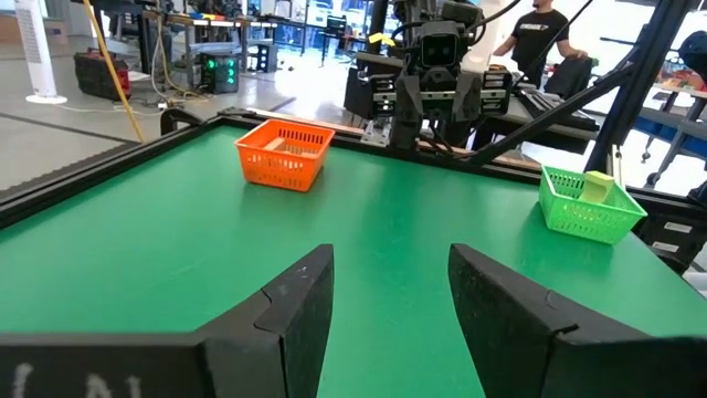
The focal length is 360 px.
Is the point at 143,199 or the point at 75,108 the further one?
the point at 75,108

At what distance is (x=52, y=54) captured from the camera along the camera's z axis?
3704 mm

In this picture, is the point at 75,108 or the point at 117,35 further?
the point at 117,35

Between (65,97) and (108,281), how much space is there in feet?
13.26

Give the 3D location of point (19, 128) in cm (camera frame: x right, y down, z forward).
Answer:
(-241.3, -52.1, 253.6)

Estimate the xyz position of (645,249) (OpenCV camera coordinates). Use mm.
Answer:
(409, 67, 501)

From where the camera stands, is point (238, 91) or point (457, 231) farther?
point (238, 91)

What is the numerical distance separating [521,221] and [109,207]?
52.9cm

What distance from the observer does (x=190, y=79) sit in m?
4.02

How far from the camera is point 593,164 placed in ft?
2.12

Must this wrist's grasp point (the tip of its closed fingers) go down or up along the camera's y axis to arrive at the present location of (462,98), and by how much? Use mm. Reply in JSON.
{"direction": "up", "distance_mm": 148}

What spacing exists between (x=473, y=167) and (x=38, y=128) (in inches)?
126.97

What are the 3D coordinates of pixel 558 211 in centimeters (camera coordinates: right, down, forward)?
(27.7, 1.4, 48.8)

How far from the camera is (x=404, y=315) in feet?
1.02

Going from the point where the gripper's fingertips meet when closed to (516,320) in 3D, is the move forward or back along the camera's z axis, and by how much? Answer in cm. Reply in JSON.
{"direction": "back", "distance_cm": 4.1}

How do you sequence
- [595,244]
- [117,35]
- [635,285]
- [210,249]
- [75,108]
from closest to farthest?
[210,249] < [635,285] < [595,244] < [75,108] < [117,35]

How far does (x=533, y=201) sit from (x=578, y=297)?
25.7 cm

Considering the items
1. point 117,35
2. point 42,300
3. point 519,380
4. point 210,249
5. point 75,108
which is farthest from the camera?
point 117,35

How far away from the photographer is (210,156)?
0.56 m

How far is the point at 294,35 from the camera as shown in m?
4.47

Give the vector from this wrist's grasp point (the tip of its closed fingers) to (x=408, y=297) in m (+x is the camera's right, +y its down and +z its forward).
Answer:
(0.038, 0.070, 0.222)

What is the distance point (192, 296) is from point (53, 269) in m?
0.12

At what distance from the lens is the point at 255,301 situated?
69 millimetres

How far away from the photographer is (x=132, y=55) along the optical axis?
3.89m

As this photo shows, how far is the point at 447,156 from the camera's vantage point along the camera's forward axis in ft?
2.25

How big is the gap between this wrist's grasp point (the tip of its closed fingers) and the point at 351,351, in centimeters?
18.3

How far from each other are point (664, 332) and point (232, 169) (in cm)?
54.0
